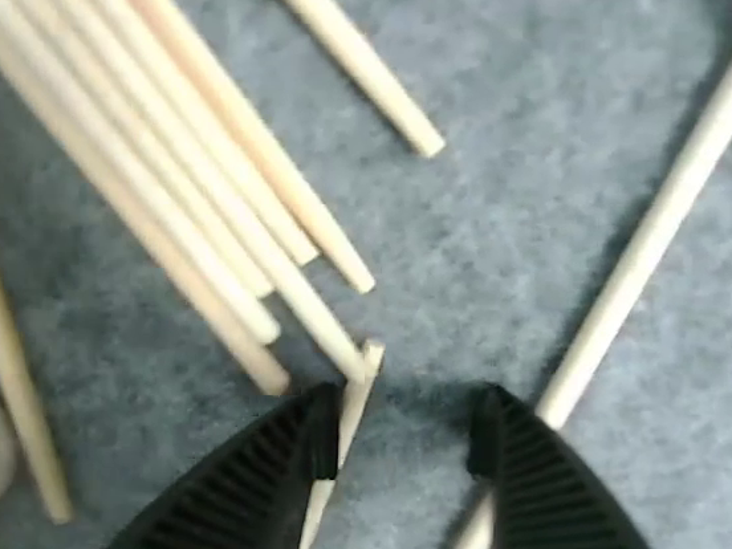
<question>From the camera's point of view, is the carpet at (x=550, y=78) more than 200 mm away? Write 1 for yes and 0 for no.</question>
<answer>0</answer>
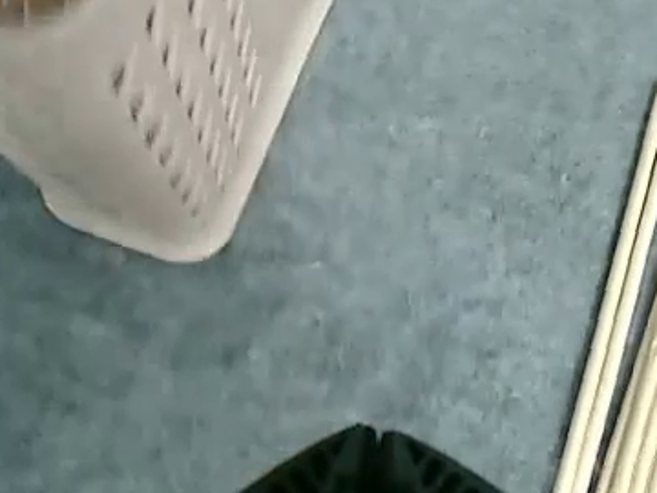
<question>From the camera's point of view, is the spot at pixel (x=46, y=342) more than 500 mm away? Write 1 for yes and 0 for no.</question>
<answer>0</answer>
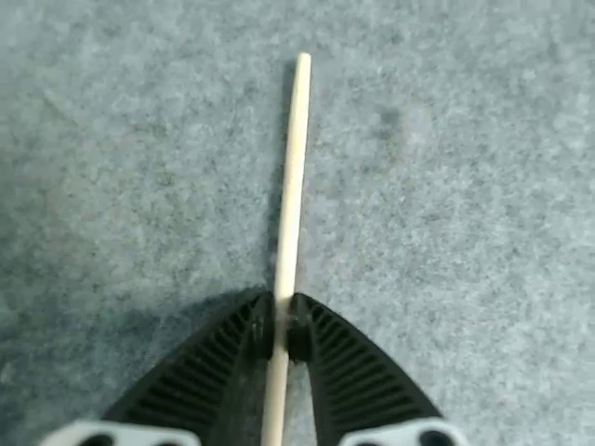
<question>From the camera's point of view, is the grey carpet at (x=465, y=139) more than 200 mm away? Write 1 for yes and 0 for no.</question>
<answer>0</answer>
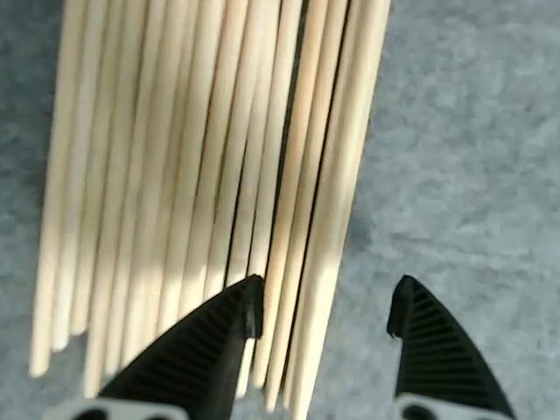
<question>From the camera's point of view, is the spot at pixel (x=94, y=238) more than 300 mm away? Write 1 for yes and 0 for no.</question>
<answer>0</answer>
